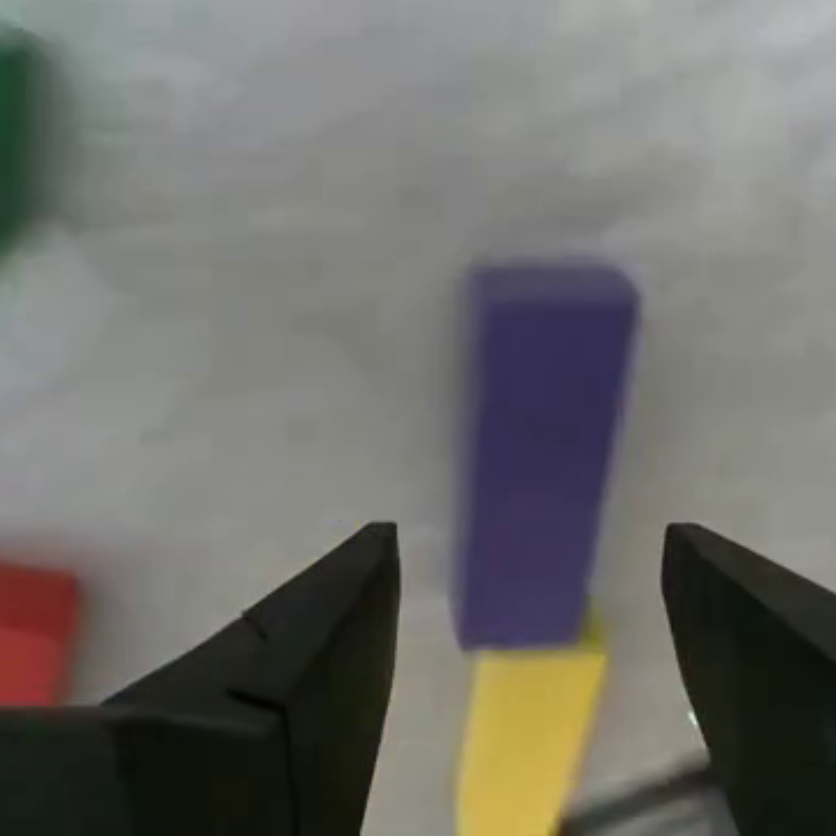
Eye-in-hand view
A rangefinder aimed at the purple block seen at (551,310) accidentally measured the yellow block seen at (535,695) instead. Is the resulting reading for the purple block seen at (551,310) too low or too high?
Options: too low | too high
too high

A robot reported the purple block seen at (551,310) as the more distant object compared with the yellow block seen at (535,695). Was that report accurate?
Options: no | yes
no

